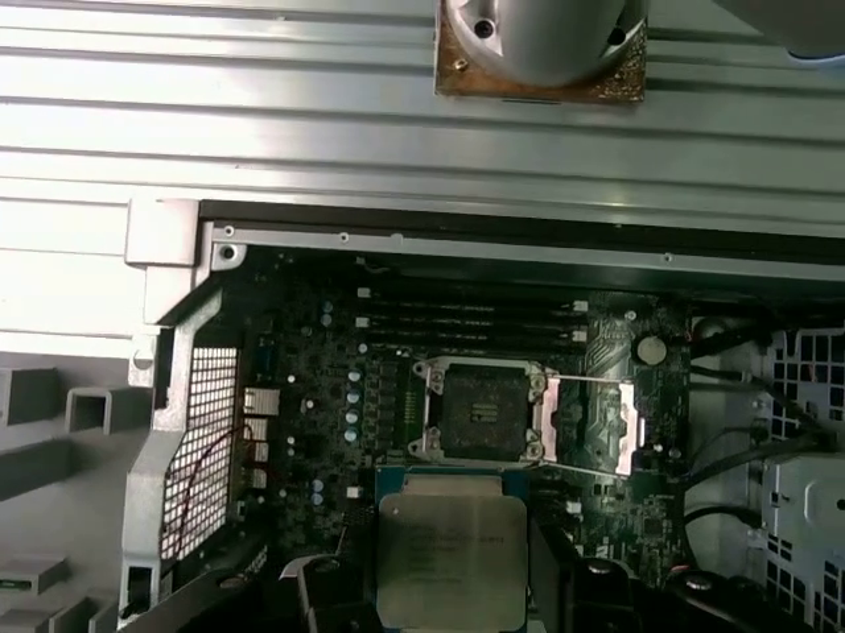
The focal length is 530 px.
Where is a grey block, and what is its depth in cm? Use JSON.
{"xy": [31, 398], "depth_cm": 36.4}
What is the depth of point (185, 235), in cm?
22.4
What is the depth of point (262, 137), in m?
0.402
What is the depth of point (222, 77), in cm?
40.5
